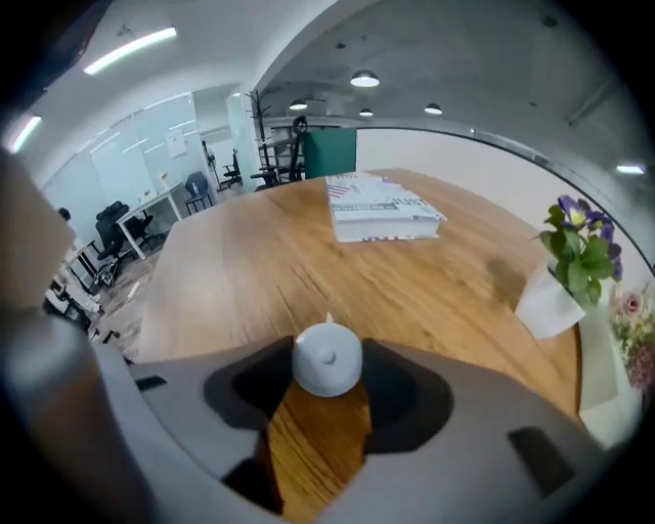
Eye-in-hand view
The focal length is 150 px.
Prompt: distance camera the tape measure seen at (328, 358)
[millimeters]
Response: Estimated at 89 millimetres.

Prompt: Check if the point at (388, 228) is closer to camera than the point at (459, 187). (yes/no)
Response: Yes

Prompt: I need to know which of the point at (289, 253) and the point at (338, 349) is farther from the camera.
Response: The point at (289, 253) is the farther one.

Prompt: Guess how far the point at (259, 233) is from the lens. [millimeters]
Response: It's about 234 millimetres away.

